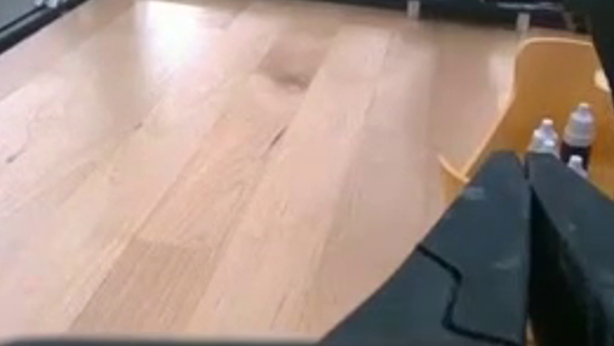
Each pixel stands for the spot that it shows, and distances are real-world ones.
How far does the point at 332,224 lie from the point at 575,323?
346 millimetres

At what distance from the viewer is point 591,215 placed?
82mm

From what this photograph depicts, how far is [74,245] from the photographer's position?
1.320ft

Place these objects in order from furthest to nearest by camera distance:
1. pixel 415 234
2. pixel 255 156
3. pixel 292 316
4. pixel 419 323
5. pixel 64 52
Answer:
pixel 64 52
pixel 255 156
pixel 415 234
pixel 292 316
pixel 419 323

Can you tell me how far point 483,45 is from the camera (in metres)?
0.664

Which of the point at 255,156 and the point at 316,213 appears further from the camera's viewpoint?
the point at 255,156

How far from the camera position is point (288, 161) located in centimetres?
48.1

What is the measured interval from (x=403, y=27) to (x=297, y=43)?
11.0 cm

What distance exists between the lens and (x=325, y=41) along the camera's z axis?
26.01 inches

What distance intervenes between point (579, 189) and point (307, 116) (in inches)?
17.59

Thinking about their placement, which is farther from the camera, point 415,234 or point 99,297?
point 415,234

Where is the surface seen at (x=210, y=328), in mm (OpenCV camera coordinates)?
(-39, 66, 353)

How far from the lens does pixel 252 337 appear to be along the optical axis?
0.348m

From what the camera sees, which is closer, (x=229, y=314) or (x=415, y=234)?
(x=229, y=314)

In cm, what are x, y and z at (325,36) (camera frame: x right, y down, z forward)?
(1.7, -11.9, 66.6)

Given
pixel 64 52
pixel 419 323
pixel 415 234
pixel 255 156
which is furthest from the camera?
pixel 64 52

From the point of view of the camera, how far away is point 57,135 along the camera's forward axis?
500 millimetres

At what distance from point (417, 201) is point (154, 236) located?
14.3 cm

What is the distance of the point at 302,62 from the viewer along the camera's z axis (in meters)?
0.617

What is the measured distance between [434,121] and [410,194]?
98mm

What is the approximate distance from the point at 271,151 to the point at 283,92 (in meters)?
0.090

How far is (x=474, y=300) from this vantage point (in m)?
0.067

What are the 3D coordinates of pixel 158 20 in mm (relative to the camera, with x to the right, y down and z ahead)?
(-126, -134, 684)
